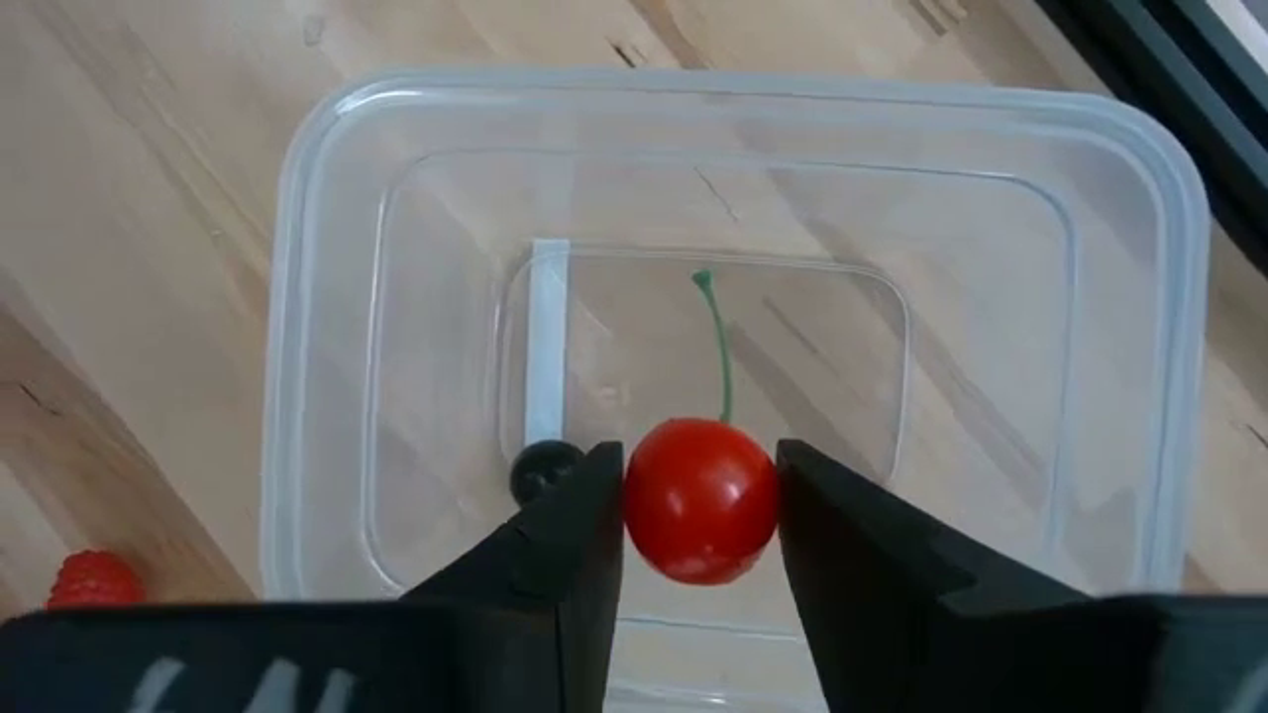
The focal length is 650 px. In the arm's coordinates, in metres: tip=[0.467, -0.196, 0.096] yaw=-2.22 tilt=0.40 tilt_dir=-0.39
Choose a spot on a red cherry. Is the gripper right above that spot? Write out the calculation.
Red cherry: at (698, 492)
Going straight down, the gripper lands at: (708, 468)
Error right in the picture ≈ -0.002 m
Error up in the picture ≈ -0.001 m
Picture right, in the arm's axes = (cos(yaw), sin(yaw)) = (cos(-2.22), sin(-2.22)) = (-0.605, -0.797)
Picture up, in the arm's axes = (-sin(yaw), cos(yaw)) = (0.797, -0.605)
Move = error right × picture right + error up × picture up = -0.002 × (-0.605, -0.797) + (-0.001) × (0.797, -0.605) = (0.000, 0.002) m
Target = tip + move = (0.467, -0.196) + (0.000, 0.002) = (0.467, -0.194) m
Length of the move = √(0.000² + 0.002²) = 0.002 m
Lined up (within 0.02 m)? 0.002 < 0.02, so yes
